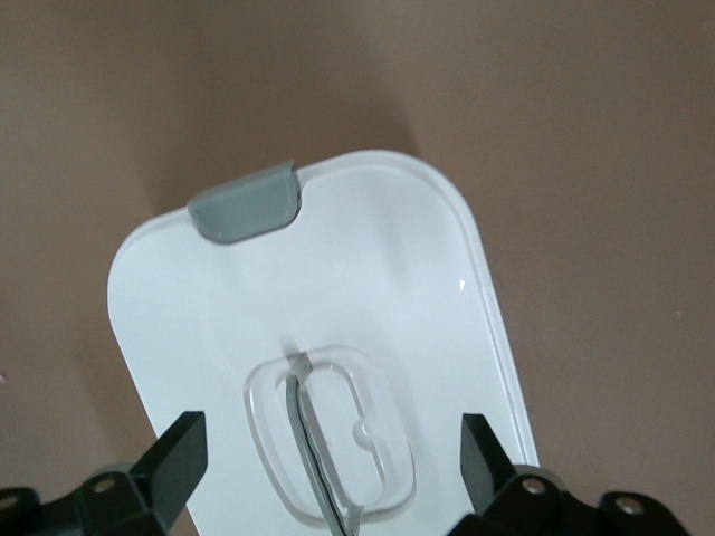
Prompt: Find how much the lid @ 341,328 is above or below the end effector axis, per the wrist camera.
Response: up: 2.3 centimetres

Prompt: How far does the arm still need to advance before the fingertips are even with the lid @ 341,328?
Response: 8.5 centimetres

